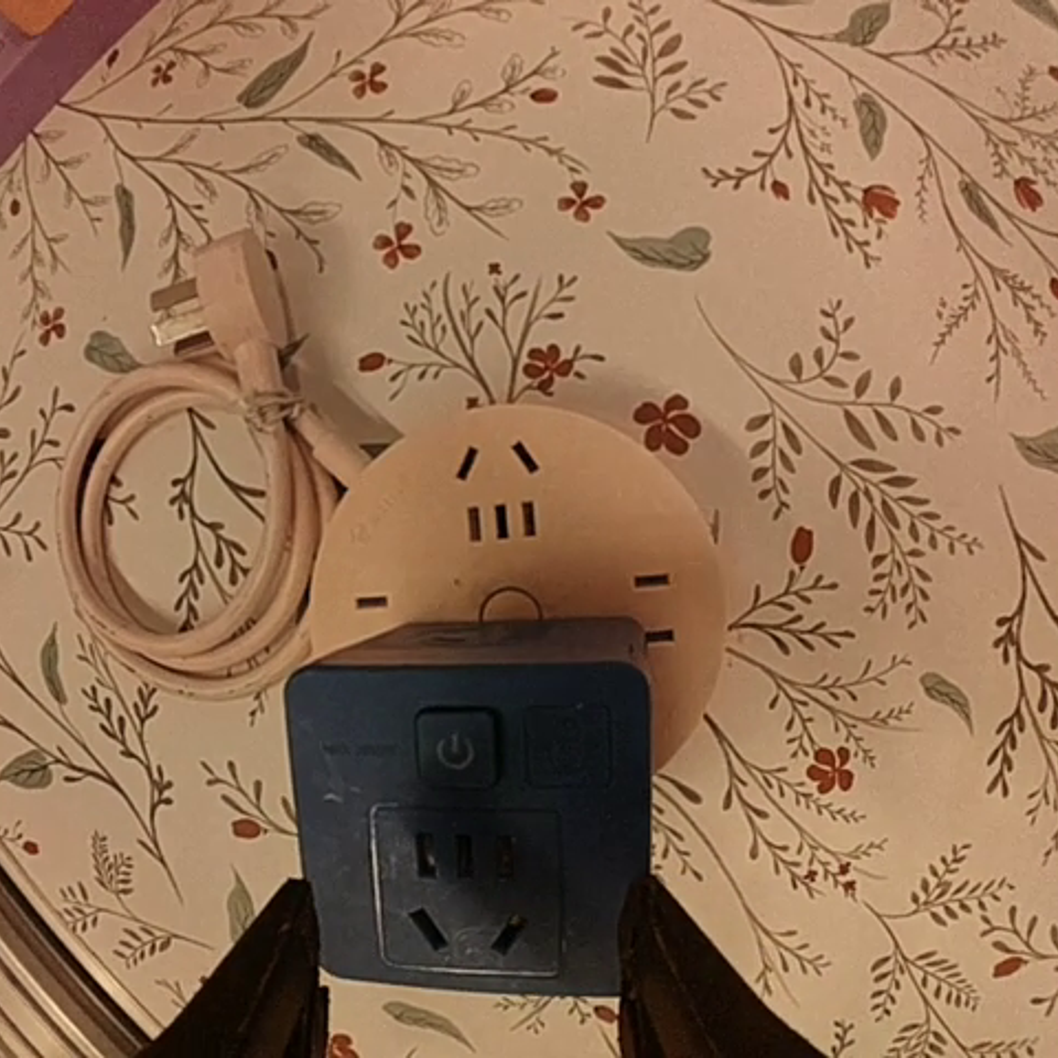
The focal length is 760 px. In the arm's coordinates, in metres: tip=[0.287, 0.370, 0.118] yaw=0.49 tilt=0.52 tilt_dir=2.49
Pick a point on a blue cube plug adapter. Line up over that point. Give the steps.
Blue cube plug adapter: pixel (468, 816)
Spot straight below the gripper: (495, 861)
Gap right in the image ≈ -0.004 m
Gap up in the image ≈ 0.007 m
Image right, in the arm's axes = (cos(yaw), sin(yaw)) = (cos(0.49), sin(0.49)) = (0.882, 0.471)
Image up, in the arm's axes = (-sin(yaw), cos(yaw)) = (-0.471, 0.882)
Move = gap right * image right + gap up * image up = -0.004 * (0.882, 0.471) + 0.007 * (-0.471, 0.882) = (-0.007, 0.004) m
New position = tip + move = (0.287, 0.370) + (-0.007, 0.004) = (0.280, 0.374) m
Distance to move = sqrt((-0.007)^2 + 0.004^2) = 0.008 m
Lined up before moving (within 0.02 m)? 0.008 < 0.02, so yes
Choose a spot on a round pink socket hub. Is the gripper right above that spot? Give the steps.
Round pink socket hub: pixel (512, 516)
Spot straight below the gripper: (495, 861)
Gap right in the image ≈ -0.006 m (as if seen from straight overhead; perspective puts the point's pixel right of the landing spot)
Gap up in the image ≈ 0.057 m
Image right, in the arm's axes = (cos(yaw), sin(yaw)) = (cos(0.49), sin(0.49)) = (0.882, 0.471)
Image up, in the arm's axes = (-sin(yaw), cos(yaw)) = (-0.471, 0.882)
Move = gap right * image right + gap up * image up = -0.006 * (0.882, 0.471) + 0.057 * (-0.471, 0.882) = (-0.032, 0.047) m
New position = tip + move = (0.287, 0.370) + (-0.032, 0.047) = (0.255, 0.417) m
Distance to move = sqrt((-0.032)^2 + 0.047^2) = 0.057 m
Lined up (within 0.02 m)? 0.057 >= 0.02, so no
